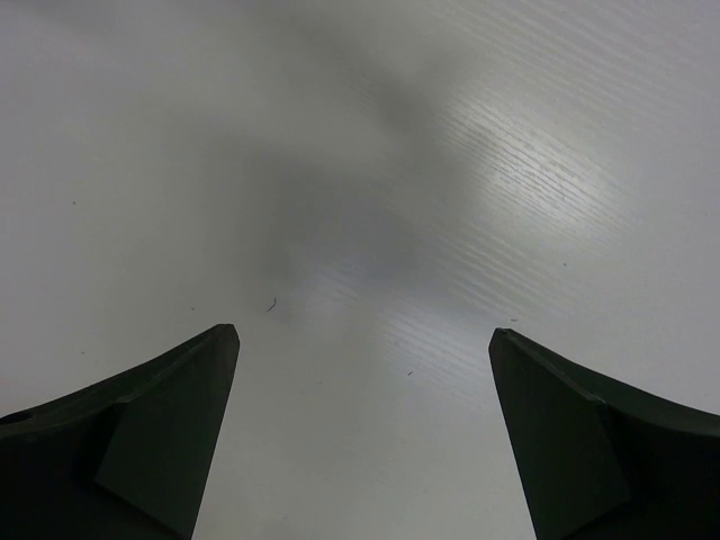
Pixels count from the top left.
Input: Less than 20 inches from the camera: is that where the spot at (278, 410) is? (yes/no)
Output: yes
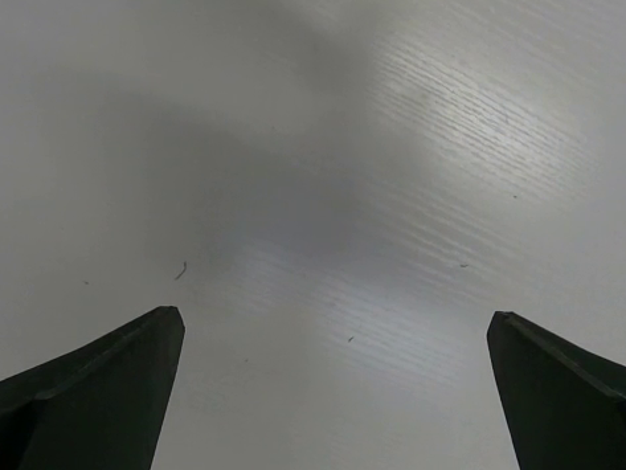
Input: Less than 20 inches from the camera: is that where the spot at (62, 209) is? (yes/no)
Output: yes
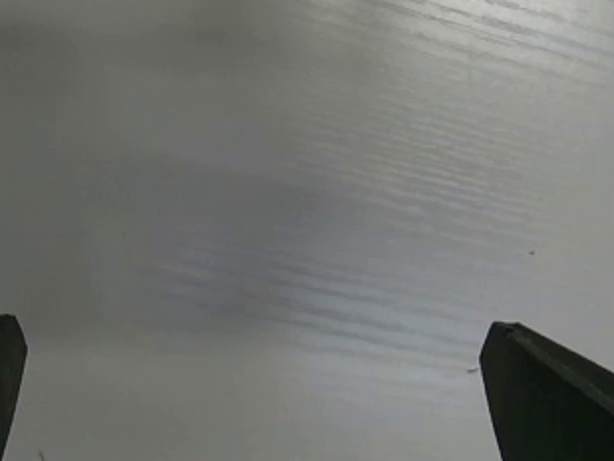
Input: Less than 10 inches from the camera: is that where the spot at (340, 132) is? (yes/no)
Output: yes
